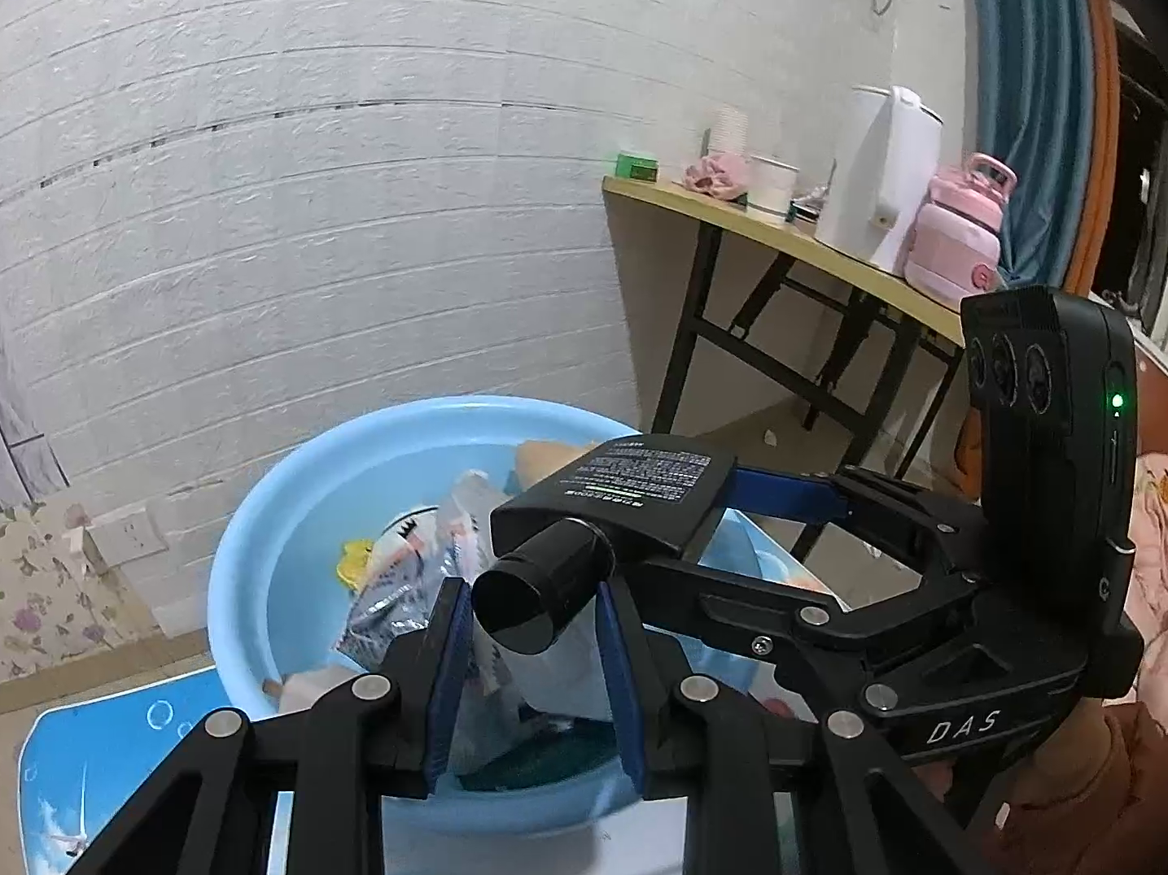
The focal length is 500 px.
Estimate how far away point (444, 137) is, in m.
0.534
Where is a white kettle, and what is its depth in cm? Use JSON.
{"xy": [885, 172], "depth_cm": 33.1}
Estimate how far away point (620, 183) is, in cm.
67.3
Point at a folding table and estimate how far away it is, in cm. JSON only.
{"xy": [772, 233], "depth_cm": 49.4}
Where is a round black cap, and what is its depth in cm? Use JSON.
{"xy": [540, 589], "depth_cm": 10.1}
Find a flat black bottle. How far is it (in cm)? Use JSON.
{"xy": [633, 499], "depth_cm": 13.0}
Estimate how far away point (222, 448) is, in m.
0.605
